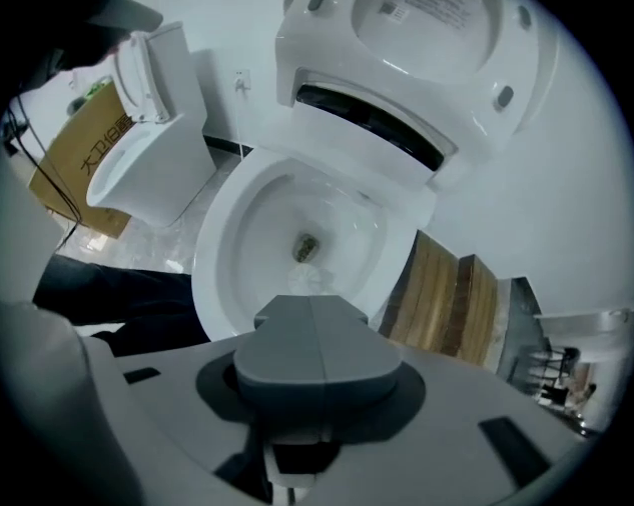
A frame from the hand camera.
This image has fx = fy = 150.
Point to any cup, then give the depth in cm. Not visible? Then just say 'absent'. absent
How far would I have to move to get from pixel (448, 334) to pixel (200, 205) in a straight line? Approximately 140.0 cm.
